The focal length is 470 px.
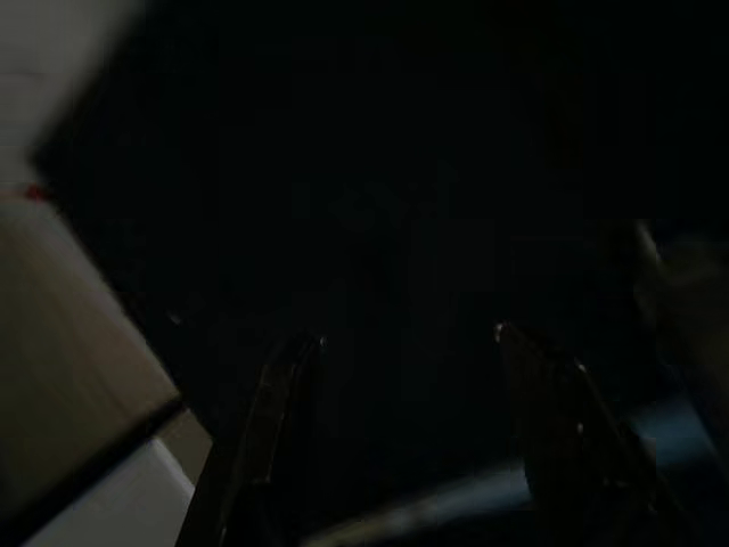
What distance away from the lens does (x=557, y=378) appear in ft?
0.270

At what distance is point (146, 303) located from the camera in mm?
812

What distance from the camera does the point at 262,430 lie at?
75mm

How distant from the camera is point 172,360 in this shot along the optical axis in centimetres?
80.9

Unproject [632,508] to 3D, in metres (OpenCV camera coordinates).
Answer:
(0.038, 0.034, 0.066)

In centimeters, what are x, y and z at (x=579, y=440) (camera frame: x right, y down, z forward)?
(3.4, 2.7, 7.4)

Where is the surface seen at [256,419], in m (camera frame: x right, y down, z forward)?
(-0.018, 0.024, 0.076)

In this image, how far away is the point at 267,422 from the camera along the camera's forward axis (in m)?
0.076

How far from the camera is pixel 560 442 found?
80 mm

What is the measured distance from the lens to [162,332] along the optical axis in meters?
0.806

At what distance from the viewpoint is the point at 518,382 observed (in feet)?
0.330

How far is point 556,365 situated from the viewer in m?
0.085
